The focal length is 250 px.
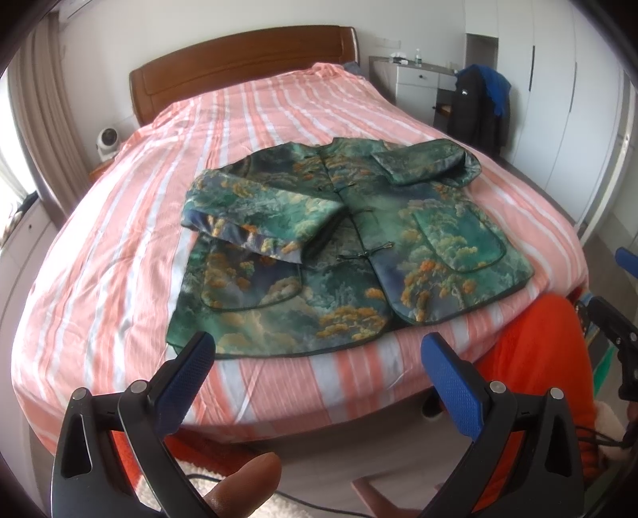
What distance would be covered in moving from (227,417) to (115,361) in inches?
8.14

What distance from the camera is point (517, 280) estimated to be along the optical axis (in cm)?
28.2

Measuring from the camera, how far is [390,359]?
0.926ft

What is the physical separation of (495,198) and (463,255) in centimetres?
30.8

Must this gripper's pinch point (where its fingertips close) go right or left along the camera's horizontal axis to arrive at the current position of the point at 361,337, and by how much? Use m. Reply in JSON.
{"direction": "right", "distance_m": 0.050}

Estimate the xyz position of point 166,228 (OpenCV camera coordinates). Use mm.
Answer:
(-337, -81, 473)

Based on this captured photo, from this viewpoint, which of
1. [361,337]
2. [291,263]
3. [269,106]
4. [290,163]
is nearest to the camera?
[361,337]

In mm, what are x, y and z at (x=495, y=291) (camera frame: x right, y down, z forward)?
(251, 37, 279)

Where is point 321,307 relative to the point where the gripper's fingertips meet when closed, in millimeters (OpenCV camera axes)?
(5, 17, 168)

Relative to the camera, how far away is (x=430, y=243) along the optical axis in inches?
13.90

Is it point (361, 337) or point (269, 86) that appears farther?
point (269, 86)

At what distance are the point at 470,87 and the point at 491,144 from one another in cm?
49.4

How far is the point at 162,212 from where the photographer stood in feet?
1.697

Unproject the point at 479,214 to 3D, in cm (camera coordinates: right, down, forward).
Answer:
(31.3, -9.7, 39.2)

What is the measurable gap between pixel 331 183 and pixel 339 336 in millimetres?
349

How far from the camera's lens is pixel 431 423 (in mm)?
611

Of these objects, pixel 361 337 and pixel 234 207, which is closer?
pixel 361 337

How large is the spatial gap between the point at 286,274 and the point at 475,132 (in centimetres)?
194.5

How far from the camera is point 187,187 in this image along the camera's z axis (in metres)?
0.589

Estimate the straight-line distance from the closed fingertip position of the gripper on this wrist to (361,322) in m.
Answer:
0.160

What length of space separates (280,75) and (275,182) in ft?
4.932

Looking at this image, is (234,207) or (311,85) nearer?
(234,207)

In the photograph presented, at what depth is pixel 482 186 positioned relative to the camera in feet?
1.686

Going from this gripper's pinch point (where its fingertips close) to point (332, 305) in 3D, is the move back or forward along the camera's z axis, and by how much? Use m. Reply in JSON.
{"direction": "forward", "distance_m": 0.168}

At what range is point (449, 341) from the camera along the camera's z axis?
290 millimetres

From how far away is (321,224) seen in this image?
1.192ft

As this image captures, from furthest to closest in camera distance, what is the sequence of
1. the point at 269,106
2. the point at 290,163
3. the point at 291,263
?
the point at 269,106, the point at 290,163, the point at 291,263
